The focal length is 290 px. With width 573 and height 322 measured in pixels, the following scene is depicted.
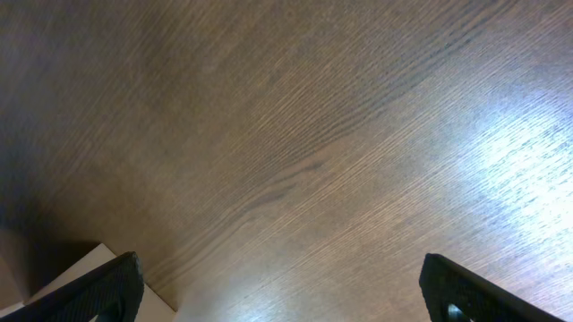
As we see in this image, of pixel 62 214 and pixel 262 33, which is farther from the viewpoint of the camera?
pixel 62 214

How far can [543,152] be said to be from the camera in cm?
24.9

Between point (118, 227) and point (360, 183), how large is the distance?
0.287m

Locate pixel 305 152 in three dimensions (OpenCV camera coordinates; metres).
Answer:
(0.021, -0.007, 0.281)

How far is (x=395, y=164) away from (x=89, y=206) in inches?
13.70

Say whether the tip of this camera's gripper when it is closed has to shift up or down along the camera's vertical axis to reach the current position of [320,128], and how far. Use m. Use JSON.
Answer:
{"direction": "up", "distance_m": 0.064}

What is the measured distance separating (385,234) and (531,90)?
0.177m

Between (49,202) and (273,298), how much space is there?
296mm

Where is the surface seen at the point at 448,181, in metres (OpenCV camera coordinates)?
(0.153, 0.020, 0.270)

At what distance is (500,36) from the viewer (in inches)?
8.90

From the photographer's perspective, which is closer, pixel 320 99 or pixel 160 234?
pixel 320 99

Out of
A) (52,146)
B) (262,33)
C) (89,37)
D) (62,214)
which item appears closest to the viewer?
(262,33)

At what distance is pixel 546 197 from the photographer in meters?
0.261

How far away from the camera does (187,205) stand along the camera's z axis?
322 millimetres

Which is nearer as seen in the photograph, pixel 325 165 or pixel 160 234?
pixel 325 165

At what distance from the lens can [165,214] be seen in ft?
1.084

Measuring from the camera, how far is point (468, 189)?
26.9 cm

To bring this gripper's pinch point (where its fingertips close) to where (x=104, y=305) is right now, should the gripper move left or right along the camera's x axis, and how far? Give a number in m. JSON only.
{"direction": "left", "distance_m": 0.047}

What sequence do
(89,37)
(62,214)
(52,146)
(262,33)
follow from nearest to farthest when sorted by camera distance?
(262,33)
(89,37)
(52,146)
(62,214)

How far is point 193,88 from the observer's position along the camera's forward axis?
0.909 ft

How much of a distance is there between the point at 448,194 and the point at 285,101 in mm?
177

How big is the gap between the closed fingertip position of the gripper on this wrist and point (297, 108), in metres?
0.193

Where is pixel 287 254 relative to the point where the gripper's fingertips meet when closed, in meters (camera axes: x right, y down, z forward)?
(0.005, 0.071, 0.229)

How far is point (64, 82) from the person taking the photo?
11.63 inches

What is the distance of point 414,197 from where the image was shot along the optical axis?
0.280m

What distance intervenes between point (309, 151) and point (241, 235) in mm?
125

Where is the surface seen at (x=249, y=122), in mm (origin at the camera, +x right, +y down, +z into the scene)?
(-33, -36, 280)
